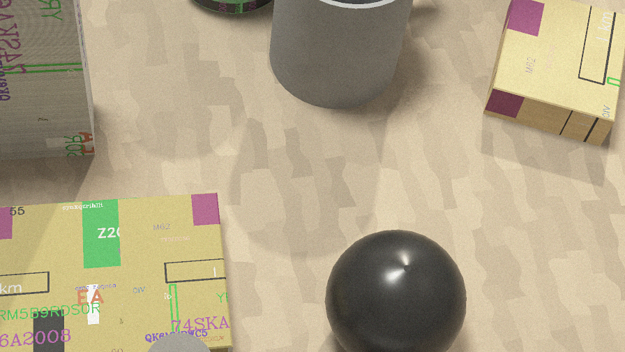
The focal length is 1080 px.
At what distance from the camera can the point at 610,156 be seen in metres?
0.668

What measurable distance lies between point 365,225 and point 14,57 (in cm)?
21.6

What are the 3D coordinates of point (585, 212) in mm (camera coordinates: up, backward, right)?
(-22, -645, 163)

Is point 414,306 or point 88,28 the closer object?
point 414,306

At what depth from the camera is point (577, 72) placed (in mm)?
663

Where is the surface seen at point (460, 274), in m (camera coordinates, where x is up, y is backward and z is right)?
(-0.050, -0.553, 0.076)

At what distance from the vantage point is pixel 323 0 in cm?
58.7

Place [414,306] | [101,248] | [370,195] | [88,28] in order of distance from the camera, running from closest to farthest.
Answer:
[414,306], [101,248], [370,195], [88,28]

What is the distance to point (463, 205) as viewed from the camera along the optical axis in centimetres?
63.9

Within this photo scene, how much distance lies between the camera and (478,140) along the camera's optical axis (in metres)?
0.665

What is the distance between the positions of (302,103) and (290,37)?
52 mm

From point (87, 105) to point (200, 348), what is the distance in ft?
0.555

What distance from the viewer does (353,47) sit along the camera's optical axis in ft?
2.018

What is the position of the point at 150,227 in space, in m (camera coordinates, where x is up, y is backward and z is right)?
(-0.028, -0.583, -0.087)

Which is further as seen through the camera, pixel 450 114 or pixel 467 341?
pixel 450 114

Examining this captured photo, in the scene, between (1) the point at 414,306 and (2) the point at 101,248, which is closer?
(1) the point at 414,306

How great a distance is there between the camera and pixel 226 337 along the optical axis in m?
0.554

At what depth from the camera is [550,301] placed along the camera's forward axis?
0.612 m

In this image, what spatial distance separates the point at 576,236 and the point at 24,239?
1.030 feet

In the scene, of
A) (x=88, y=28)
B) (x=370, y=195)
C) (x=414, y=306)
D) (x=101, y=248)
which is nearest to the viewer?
(x=414, y=306)

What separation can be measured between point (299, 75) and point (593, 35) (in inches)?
7.45

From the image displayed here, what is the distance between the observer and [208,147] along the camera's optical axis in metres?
0.644
